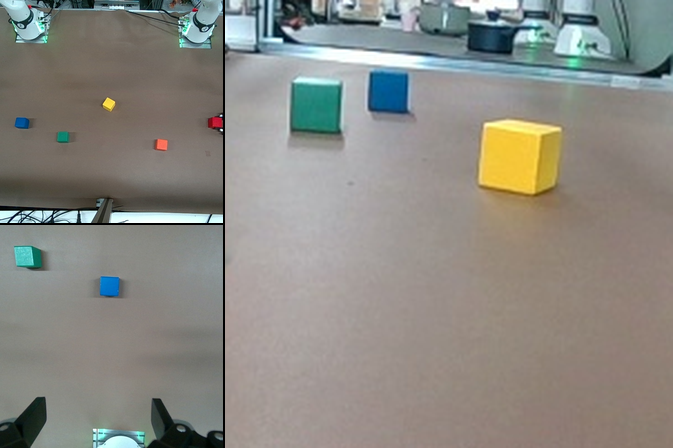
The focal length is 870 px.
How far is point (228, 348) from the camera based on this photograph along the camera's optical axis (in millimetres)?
331

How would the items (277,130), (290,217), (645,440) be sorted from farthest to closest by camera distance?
(277,130)
(290,217)
(645,440)

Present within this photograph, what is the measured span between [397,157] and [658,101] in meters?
0.953

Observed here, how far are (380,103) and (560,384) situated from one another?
0.830 meters

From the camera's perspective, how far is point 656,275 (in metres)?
0.485

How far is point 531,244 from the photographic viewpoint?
0.527 meters

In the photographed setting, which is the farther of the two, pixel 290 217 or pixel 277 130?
pixel 277 130

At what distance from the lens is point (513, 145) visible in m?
0.670

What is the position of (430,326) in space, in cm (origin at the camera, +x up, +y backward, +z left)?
(-4.5, -37.3, 0.8)

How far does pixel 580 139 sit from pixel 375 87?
27.0 centimetres

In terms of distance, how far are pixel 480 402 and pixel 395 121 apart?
29.91 inches

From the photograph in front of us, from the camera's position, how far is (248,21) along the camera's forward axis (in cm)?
255.3

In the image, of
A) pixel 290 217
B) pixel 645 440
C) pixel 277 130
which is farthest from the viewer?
pixel 277 130

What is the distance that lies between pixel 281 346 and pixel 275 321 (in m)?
0.026

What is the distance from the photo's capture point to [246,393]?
0.967ft

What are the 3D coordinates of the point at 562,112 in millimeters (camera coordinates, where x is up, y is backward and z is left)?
(163, -1289, -168)

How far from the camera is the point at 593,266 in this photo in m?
0.494

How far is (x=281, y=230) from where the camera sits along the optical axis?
504mm

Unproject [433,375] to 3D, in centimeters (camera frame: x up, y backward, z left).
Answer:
(-5.7, -32.4, 0.6)

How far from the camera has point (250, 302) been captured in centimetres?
38.4

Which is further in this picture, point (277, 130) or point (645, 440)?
point (277, 130)

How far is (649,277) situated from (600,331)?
10.1 centimetres
